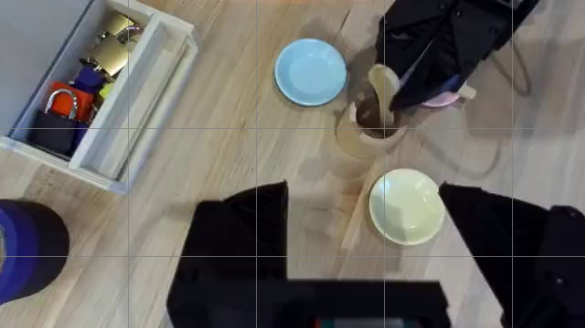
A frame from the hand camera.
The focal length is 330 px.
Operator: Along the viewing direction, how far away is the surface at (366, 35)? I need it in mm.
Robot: 391 millimeters.
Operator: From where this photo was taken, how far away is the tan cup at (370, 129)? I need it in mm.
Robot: 336 millimeters from the camera.
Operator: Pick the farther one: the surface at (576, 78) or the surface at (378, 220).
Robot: It would be the surface at (576, 78).
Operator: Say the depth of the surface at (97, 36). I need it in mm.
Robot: Its depth is about 352 millimeters.
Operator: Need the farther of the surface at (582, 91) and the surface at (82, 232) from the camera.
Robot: My answer is the surface at (582, 91).
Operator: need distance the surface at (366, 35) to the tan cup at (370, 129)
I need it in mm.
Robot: Estimated: 129 millimeters.
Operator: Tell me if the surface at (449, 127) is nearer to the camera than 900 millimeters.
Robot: yes
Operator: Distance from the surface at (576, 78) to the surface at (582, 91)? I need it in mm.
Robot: It's about 18 millimeters.
